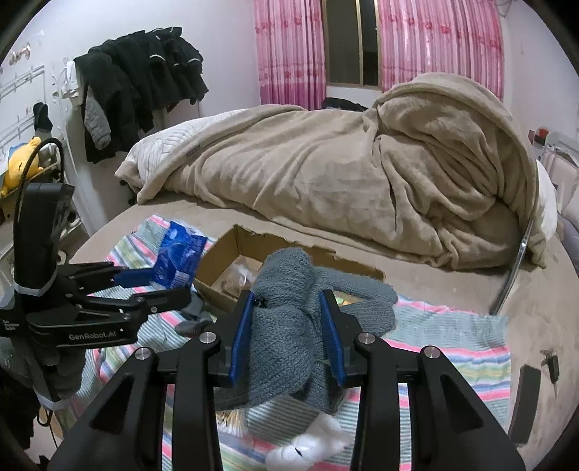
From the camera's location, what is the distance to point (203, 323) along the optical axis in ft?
0.897

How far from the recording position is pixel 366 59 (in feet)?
6.254

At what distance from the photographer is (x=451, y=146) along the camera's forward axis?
1.022ft

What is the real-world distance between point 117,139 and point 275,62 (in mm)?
2220

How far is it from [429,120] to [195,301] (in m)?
0.516

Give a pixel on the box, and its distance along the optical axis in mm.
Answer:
[217, 275], 360 mm

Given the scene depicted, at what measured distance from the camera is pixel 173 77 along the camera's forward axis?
1.203 m

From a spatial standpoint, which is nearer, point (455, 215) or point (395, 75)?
point (455, 215)

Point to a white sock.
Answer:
[308, 446]

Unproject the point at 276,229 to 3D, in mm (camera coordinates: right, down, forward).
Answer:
(-22, -20, 524)

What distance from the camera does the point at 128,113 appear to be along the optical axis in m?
0.901

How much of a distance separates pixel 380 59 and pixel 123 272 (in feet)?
9.598

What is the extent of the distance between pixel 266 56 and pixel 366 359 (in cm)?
319.5

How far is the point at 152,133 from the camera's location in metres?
1.357

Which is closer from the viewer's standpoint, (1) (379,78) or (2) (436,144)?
(2) (436,144)

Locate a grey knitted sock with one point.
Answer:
(286,308)

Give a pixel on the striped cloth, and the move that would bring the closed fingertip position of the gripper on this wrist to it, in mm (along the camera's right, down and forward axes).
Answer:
(452, 348), offset (247, 128, 103)

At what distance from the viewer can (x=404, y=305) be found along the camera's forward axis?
30.0cm

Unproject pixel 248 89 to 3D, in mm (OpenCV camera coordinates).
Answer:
(-496, -1931, 2417)

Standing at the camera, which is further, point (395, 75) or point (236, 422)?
point (395, 75)

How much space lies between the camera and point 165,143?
0.600 m
